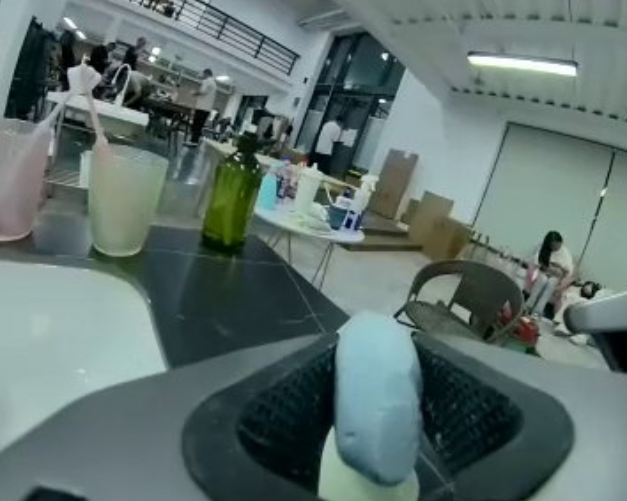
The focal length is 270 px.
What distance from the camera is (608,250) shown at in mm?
2301

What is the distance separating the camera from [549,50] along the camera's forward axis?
1550 mm

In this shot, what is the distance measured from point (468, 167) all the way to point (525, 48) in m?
2.15

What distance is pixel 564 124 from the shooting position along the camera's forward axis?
249.5 centimetres

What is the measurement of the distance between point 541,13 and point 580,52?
66.4 cm

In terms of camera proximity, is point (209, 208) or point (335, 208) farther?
point (335, 208)

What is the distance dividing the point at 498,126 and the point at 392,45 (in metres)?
2.19

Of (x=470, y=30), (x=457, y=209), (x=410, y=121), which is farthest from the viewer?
(x=410, y=121)

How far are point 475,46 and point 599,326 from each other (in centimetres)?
363.4

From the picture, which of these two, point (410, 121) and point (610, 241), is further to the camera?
point (410, 121)

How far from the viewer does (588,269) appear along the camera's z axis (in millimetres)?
2526

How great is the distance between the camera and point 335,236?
97.2cm

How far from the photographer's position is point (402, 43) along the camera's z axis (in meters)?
2.73

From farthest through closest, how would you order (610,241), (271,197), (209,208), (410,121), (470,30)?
(410,121) → (610,241) → (470,30) → (271,197) → (209,208)

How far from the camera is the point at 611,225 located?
224.2 cm

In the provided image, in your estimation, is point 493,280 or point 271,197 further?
point 493,280

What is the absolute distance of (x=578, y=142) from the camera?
2466 mm

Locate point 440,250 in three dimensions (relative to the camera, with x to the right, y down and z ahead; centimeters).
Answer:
(188.4, 4.6, 372.3)

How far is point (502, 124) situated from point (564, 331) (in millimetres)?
3198

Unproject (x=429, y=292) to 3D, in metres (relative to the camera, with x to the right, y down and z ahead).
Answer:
(1.178, 0.474, 2.608)

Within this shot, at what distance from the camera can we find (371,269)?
109.79 inches

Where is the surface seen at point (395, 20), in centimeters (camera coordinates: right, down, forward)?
(90.8, -283.9, 242.3)

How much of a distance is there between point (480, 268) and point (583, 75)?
2.88m
